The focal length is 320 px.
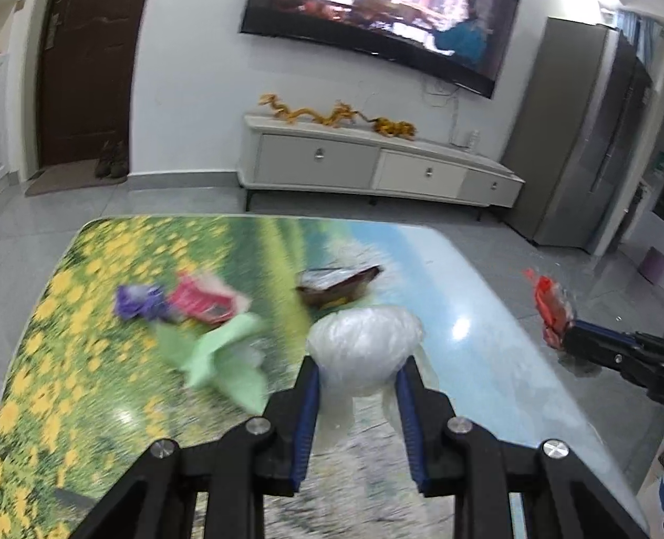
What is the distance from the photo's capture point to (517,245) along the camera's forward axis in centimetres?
187.4

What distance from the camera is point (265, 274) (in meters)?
0.364

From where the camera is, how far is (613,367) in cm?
11.8

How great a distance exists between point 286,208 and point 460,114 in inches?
50.53

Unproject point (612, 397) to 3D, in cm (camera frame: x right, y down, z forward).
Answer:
(112.2, 51.4, 85.0)

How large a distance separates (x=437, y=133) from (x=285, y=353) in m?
1.949

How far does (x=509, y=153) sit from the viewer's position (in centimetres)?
203.5

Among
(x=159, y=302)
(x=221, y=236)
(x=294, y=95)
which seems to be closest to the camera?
(x=159, y=302)

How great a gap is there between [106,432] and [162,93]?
5.231ft

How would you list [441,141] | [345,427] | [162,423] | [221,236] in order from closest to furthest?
[345,427]
[162,423]
[221,236]
[441,141]

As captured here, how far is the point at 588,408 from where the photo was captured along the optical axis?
0.800 meters

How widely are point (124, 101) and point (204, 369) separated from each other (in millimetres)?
2165

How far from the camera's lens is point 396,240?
49.1 cm

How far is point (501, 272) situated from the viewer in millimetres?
1494

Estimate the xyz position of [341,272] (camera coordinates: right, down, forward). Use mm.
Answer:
(10, 3, 337)

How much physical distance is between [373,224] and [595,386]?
117.5 centimetres

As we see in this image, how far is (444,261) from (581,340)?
0.336 meters

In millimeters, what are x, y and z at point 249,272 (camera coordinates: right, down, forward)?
(-95, 3, 362)

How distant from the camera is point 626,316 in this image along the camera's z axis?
4.798ft

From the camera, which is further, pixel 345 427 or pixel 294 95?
pixel 294 95

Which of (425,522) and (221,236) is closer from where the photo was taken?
(425,522)

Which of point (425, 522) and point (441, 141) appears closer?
point (425, 522)

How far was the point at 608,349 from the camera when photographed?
0.124 meters
